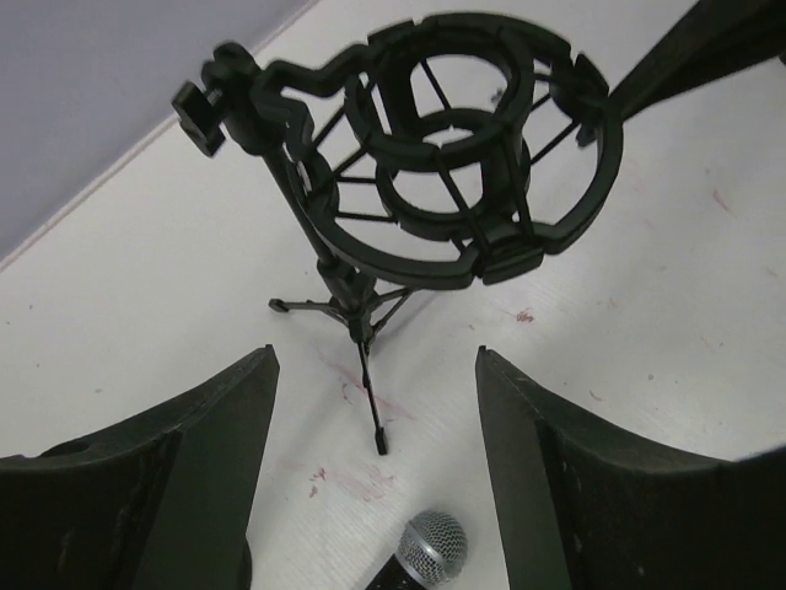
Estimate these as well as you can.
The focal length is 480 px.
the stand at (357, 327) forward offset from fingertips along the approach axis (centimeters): 13.8
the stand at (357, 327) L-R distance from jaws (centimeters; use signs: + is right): -2.3
